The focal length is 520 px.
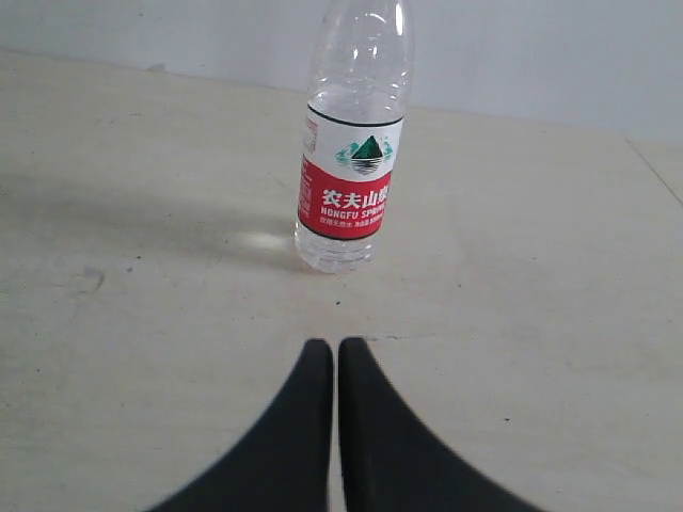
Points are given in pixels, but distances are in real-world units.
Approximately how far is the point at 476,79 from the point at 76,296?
0.500 metres

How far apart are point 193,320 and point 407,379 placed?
14.3 centimetres

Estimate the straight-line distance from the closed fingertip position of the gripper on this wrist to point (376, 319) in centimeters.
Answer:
24.9

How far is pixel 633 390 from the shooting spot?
342 millimetres

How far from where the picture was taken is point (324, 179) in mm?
355

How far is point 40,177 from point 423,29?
16.75 inches

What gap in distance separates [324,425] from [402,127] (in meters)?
0.566

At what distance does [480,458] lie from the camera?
0.955 ft

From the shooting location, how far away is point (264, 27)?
2.020 feet

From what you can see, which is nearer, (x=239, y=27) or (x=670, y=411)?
(x=670, y=411)

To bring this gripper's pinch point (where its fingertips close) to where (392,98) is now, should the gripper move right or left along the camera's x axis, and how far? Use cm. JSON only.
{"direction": "right", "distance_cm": 3.3}

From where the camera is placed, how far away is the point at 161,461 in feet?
0.880

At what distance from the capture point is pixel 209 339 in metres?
0.334

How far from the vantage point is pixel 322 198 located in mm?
364

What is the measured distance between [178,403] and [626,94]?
615 mm

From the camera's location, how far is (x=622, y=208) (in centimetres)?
52.9

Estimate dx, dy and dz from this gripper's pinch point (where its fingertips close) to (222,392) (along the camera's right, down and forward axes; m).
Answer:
(-0.067, 0.059, 0.184)

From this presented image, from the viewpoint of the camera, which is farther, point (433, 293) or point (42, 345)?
point (433, 293)

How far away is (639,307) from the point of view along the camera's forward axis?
0.409 metres

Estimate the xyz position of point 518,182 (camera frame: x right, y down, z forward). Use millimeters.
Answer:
(184, -54, 546)

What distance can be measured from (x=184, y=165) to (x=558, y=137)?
0.448m

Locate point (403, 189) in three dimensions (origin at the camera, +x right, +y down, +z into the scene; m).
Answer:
(0.062, -0.044, 0.509)

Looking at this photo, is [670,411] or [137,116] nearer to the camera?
[670,411]

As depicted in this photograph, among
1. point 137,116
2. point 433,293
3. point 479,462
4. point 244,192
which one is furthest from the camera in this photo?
point 137,116

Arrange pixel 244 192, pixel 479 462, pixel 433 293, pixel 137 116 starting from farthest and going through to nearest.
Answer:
pixel 137 116, pixel 244 192, pixel 433 293, pixel 479 462

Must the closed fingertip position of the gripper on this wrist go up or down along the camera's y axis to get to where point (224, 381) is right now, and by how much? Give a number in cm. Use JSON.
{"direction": "down", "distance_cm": 5.4}

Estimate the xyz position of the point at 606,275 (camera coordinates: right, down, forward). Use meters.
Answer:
(0.220, 0.034, 0.437)
